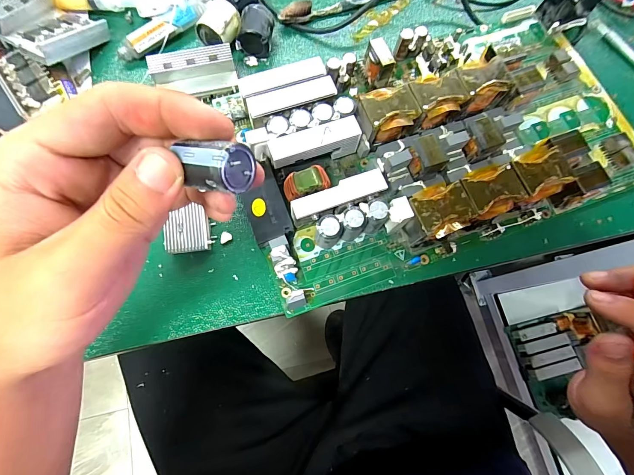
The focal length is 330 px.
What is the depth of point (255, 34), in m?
0.286
